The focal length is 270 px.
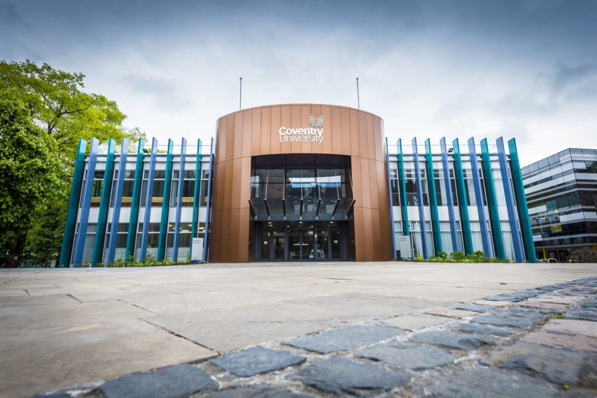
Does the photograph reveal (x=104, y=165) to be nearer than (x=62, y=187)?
No

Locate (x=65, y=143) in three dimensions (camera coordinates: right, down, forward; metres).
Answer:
(-17.27, -4.10, 20.36)

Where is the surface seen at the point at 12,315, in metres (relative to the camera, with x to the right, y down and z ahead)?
(-2.20, 0.90, 2.11)

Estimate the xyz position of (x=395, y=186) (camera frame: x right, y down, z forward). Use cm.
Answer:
(803, -101, 2269)

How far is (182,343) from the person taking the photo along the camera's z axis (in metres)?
1.37

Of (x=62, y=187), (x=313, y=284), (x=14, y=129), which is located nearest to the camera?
(x=313, y=284)

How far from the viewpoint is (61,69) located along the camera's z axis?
19.4 metres

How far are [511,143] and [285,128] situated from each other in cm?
1800

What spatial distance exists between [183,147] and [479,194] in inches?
928

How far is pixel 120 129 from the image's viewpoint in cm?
2397

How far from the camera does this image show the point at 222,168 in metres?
20.0

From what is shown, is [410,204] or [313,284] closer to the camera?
[313,284]

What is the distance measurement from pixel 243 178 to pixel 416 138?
14.2m

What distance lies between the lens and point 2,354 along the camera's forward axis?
3.99ft

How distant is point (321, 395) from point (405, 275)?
6714 millimetres

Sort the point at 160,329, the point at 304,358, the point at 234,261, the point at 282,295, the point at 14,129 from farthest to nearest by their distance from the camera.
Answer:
the point at 234,261, the point at 14,129, the point at 282,295, the point at 160,329, the point at 304,358

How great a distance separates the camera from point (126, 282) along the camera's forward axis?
5227mm

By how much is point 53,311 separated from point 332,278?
4.70 meters

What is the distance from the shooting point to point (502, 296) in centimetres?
293

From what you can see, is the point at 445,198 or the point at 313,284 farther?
the point at 445,198

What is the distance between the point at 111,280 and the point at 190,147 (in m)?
18.5

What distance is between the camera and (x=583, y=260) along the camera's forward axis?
15539 mm

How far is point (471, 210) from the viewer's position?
21.7 meters
